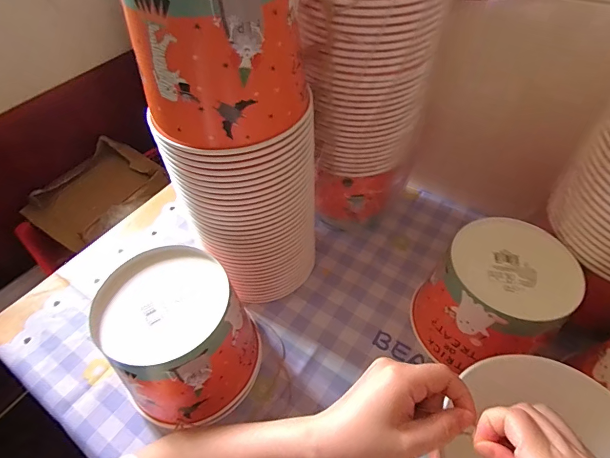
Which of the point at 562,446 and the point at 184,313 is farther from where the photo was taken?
the point at 184,313

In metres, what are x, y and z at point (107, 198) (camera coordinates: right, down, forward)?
(-0.512, -0.079, 0.970)

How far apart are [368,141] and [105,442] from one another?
1.498 ft

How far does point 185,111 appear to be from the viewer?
31.0 centimetres

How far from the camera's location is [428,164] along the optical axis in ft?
3.567

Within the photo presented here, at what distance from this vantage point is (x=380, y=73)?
38.2 centimetres

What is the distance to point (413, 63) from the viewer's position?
388mm

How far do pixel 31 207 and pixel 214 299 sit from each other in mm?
806

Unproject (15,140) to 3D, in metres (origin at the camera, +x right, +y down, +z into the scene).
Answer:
(-0.635, -0.195, 0.821)

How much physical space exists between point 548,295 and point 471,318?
3.08 inches

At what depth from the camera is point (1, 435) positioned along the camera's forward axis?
3.701 ft

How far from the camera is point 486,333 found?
39.0 centimetres

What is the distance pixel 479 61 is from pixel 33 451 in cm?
174.8

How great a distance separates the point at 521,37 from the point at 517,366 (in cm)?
86.0

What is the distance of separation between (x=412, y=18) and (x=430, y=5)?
0.80 inches

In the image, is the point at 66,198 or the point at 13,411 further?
the point at 13,411

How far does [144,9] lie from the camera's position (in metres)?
0.269

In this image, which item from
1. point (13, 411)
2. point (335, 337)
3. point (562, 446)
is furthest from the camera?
point (13, 411)

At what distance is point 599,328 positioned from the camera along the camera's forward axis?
0.448 m

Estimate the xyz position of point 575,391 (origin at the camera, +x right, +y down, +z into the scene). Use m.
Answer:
(0.225, 0.135, 0.311)

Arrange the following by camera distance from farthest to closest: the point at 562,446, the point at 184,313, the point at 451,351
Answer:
the point at 451,351 → the point at 184,313 → the point at 562,446

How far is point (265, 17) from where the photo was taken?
0.278 metres

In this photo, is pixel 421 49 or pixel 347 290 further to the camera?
pixel 347 290
